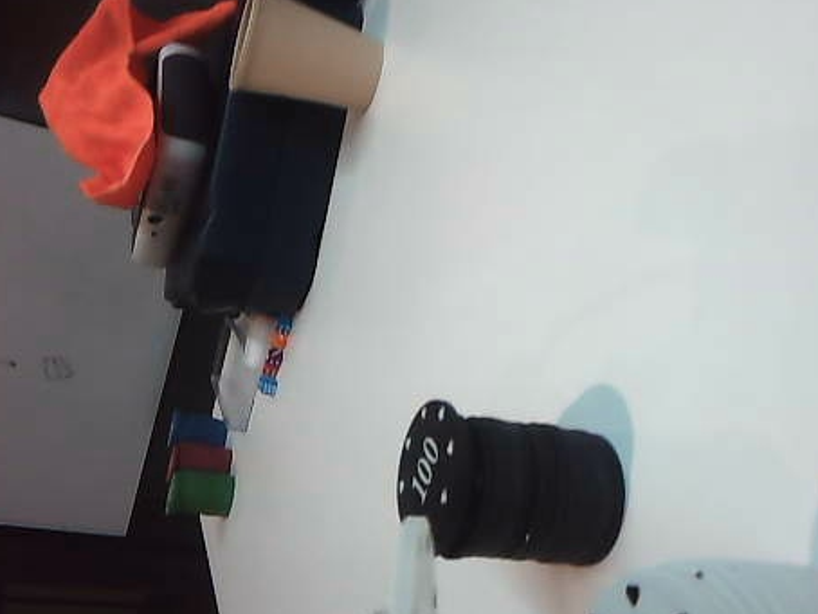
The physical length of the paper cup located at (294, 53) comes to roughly 9.7 cm.
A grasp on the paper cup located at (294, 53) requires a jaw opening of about 5.8 cm.
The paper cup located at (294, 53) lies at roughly 54.3 cm from the camera.
